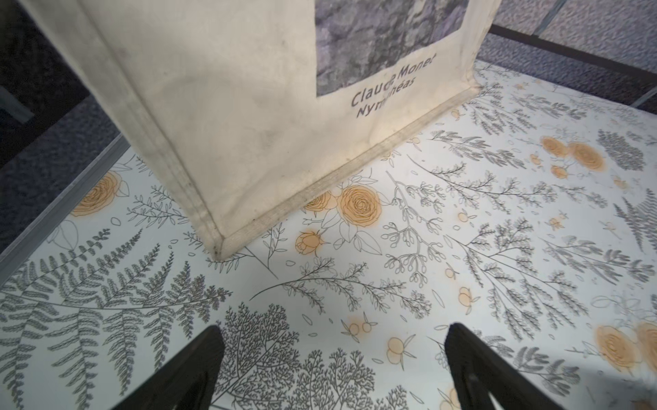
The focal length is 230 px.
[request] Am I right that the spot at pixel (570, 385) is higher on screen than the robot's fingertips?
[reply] No.
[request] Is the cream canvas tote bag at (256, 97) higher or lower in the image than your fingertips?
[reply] In the image, the cream canvas tote bag at (256, 97) appears higher than the fingertips.
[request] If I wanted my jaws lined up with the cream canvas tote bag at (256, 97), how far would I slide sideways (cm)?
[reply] It comes to 3.9 cm left.
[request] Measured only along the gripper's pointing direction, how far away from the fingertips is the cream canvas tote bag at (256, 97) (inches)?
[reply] About 2.6 in, forward only.
